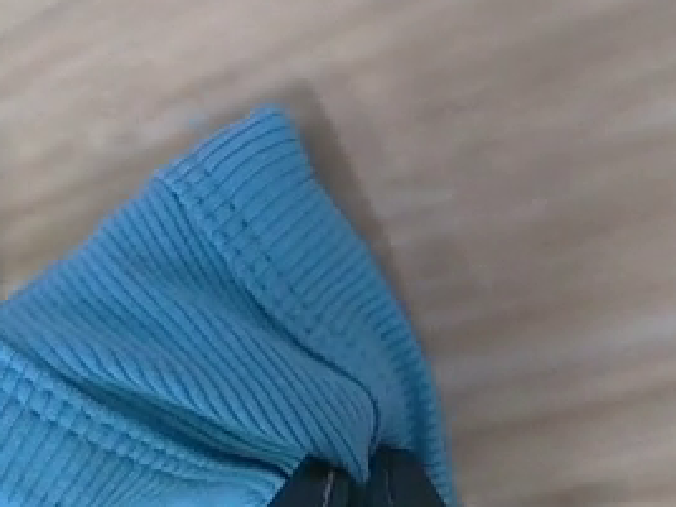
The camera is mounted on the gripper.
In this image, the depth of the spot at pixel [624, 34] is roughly 127 millimetres.
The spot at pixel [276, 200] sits 138 millimetres from the camera.
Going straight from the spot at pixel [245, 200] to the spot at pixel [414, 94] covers 28 millimetres.
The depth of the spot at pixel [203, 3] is 148 millimetres.
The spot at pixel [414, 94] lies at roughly 139 millimetres from the camera.
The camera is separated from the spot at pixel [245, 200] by 137 millimetres.
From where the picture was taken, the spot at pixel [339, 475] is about 127 millimetres away.
